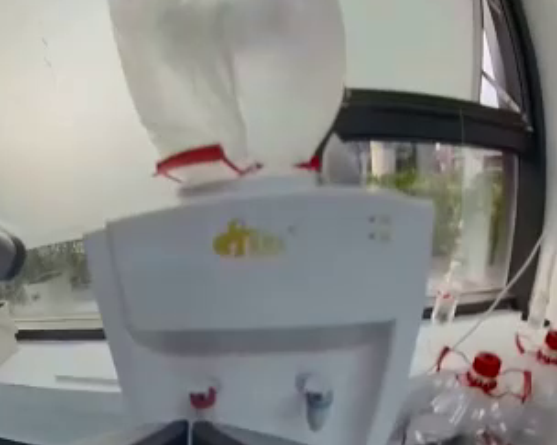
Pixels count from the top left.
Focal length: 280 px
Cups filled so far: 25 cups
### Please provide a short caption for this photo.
White water dispenser beside a window

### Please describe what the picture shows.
The picture shows a white water dispenser with two taps in front of a window, with clear plastic bottles with red caps to its right and greenery visible outside.

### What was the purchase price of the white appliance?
The photo cannot show this.

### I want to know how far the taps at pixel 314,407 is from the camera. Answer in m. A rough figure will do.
0.24 meters

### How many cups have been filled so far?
25 cups

